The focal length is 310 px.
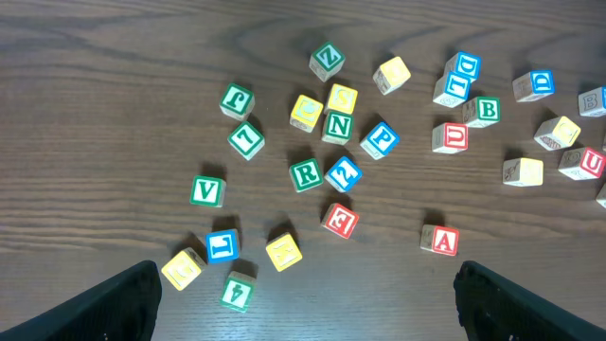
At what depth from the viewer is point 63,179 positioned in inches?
13.58

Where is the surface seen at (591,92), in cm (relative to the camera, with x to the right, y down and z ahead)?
(38.2, -10.5, 40.7)

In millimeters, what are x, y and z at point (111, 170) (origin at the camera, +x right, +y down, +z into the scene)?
(-223, -1, 351)

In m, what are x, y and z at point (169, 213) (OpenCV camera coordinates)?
(-0.155, 0.049, 0.352)

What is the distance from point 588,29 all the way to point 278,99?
462 millimetres

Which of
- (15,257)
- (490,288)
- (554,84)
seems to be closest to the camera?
(490,288)

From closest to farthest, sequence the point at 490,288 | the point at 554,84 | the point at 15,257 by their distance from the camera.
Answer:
the point at 490,288
the point at 15,257
the point at 554,84

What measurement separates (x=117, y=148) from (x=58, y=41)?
0.151 meters

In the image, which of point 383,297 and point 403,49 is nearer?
point 383,297

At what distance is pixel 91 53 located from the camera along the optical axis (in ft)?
1.202

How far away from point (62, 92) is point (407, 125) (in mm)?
420

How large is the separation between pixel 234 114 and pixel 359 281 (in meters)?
0.244

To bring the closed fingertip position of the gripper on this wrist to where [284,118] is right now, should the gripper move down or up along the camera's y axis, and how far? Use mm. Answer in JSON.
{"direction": "up", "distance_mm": 97}

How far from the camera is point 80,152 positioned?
35.1 cm

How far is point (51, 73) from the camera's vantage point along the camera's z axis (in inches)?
14.12

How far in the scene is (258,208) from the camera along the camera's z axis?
14.28 inches

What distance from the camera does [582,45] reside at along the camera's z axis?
1.437 feet

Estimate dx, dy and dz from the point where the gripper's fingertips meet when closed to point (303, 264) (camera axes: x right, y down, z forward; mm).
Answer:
(-1, 76, 265)

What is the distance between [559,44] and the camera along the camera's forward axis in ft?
1.424

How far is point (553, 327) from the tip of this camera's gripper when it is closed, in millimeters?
61

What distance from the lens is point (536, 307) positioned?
0.067 meters

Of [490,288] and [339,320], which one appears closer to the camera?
[490,288]

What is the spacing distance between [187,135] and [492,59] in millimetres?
418

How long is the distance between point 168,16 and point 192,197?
0.766 ft

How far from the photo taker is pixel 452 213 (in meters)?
0.386

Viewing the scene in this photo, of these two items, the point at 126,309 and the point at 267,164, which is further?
the point at 267,164

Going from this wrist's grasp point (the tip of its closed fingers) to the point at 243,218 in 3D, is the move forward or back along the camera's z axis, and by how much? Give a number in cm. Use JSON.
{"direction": "forward", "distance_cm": 26.4}
